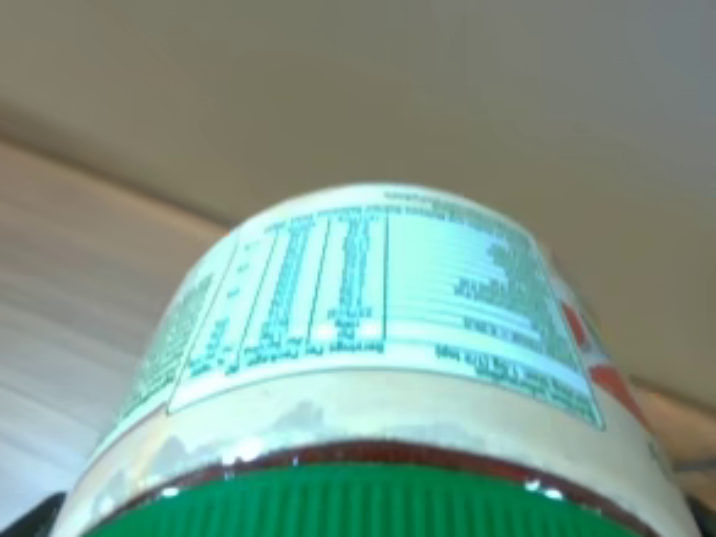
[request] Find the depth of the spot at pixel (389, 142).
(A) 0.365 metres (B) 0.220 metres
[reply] A
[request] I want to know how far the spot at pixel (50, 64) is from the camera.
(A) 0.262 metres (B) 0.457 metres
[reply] B
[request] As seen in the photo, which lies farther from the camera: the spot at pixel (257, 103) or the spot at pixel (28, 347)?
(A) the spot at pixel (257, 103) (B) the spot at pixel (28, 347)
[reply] B
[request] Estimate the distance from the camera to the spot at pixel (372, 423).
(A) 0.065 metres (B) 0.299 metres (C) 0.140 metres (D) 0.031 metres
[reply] A
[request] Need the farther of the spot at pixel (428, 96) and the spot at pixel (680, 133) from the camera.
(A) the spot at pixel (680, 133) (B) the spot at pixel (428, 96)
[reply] B
